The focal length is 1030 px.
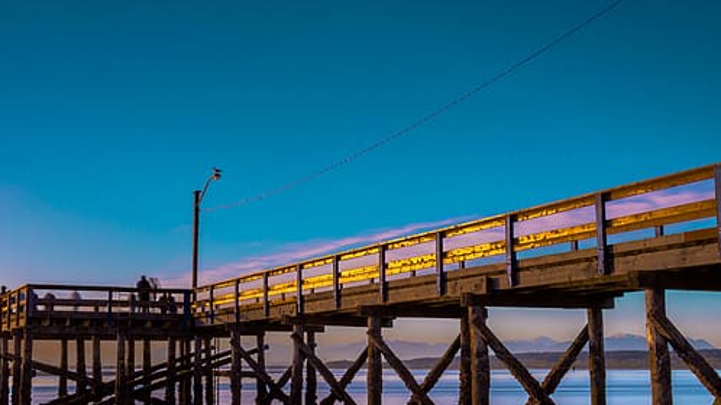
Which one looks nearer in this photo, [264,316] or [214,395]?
[264,316]

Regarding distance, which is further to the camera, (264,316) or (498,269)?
(264,316)

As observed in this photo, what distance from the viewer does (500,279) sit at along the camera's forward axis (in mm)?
19815

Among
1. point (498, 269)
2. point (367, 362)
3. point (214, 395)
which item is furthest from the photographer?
point (214, 395)

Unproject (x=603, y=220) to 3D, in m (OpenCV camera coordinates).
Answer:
(3.93, 0.29, 17.04)

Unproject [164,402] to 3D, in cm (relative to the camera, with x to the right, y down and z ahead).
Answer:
(-767, 784, 3989)

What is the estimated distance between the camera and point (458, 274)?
21039mm

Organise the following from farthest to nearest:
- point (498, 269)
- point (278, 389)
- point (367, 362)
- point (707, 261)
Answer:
point (278, 389), point (367, 362), point (498, 269), point (707, 261)

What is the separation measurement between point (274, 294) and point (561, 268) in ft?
44.6

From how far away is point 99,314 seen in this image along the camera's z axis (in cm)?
3420

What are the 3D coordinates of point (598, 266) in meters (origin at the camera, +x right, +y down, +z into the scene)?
(3.89, 1.06, 17.16)

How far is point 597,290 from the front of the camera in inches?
767

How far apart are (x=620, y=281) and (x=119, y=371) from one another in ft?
68.9

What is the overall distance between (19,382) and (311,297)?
1485 cm

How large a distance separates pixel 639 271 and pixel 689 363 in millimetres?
1629

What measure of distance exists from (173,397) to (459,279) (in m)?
21.8

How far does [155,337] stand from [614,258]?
2242 cm

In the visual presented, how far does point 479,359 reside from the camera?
20543 millimetres

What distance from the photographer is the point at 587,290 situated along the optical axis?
63.5 feet

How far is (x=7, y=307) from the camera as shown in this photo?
3778cm

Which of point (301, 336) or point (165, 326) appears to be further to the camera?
point (165, 326)

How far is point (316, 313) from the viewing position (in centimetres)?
2746

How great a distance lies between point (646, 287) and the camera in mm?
16660
